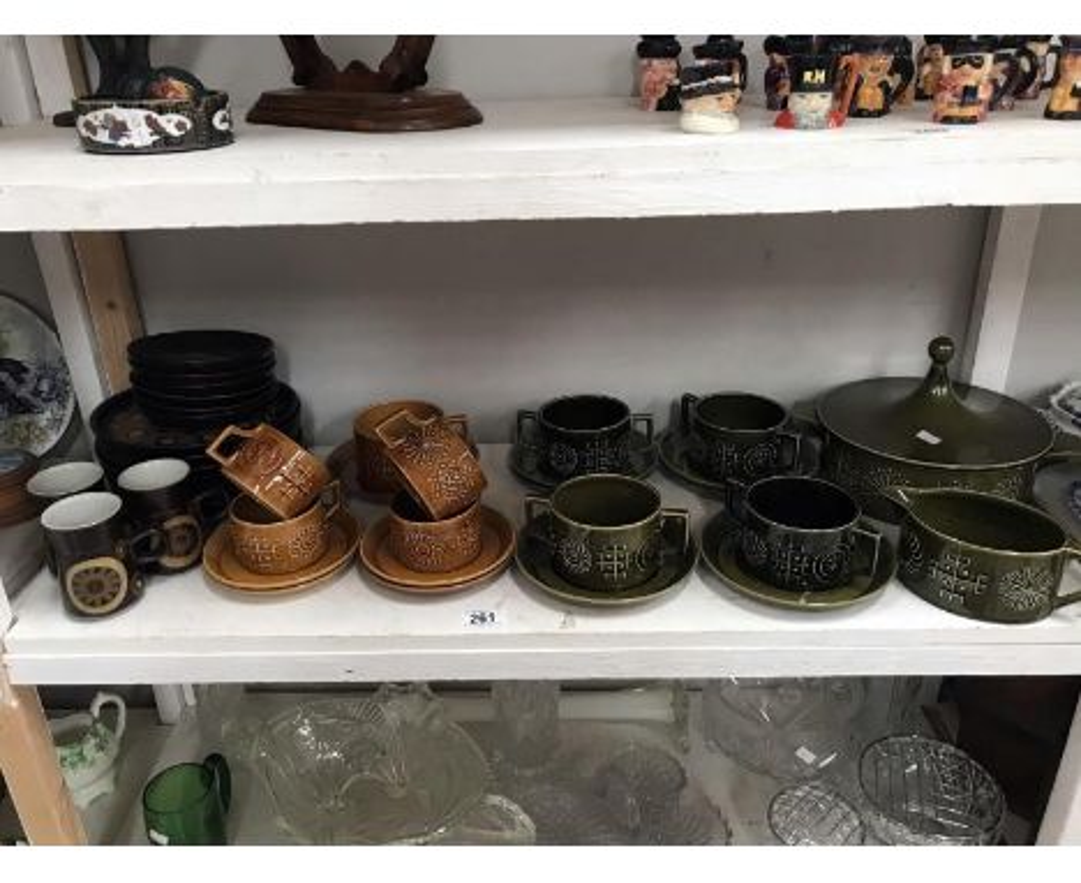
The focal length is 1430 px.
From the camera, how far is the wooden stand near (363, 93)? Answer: Looks like 1.33m.
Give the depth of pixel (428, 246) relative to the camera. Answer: Maybe 1.55m.
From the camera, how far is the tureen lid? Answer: Maybe 1.45m.
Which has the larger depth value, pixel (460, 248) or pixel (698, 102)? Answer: The farther one is pixel (460, 248).
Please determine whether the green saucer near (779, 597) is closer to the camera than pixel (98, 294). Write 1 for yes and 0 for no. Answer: 1
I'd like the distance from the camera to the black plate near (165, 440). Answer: The camera is 1.46m from the black plate near (165, 440).
